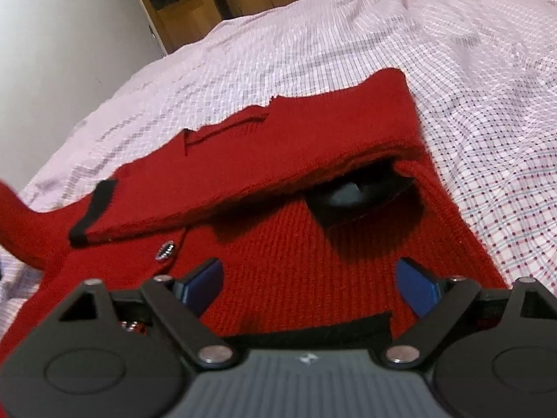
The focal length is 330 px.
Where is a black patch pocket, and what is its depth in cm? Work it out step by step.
Location: (360, 199)
Opposite edges: (312, 212), (401, 176)
Size in the image = sqrt((401 - 312)^2 + (212 - 176)^2) = 96 px
Actual size ≈ 6.3 cm
Depth = focal length * actual size / size in the image = 330 * 6.3 / 96 = 21.7 cm
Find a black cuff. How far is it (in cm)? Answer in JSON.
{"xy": [89, 212], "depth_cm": 34.7}
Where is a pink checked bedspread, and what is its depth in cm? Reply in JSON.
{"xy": [520, 134], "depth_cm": 21.6}
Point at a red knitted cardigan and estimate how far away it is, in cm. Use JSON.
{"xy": [305, 229], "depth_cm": 20.7}
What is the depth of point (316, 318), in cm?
15.4
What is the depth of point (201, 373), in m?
0.054
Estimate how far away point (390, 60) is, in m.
0.401
